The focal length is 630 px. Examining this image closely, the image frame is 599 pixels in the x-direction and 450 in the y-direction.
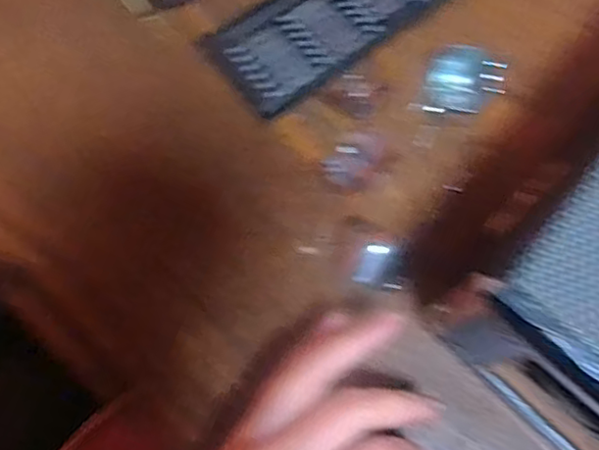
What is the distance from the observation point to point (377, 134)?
1.095 feet

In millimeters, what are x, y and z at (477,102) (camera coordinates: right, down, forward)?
(98, -68, 339)

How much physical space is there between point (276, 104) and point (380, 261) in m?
0.097

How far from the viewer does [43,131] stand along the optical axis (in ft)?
1.085

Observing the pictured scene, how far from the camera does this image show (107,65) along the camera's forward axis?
1.122ft

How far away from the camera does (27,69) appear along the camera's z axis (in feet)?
1.122

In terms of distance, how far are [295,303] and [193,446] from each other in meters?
0.076

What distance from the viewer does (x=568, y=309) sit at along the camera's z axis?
0.713ft

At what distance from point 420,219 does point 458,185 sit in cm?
2.8

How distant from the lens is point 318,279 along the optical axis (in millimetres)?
314

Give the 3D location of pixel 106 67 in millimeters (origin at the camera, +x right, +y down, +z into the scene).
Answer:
(-107, -88, 342)

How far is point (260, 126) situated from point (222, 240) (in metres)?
0.064

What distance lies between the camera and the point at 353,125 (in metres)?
0.335

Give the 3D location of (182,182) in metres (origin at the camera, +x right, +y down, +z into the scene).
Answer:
(-0.060, -0.023, 0.327)

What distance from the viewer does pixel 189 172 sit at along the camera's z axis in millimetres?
328

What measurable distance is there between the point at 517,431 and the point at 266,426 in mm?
121

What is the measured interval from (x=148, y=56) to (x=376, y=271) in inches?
6.75

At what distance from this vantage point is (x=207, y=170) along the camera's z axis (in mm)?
328
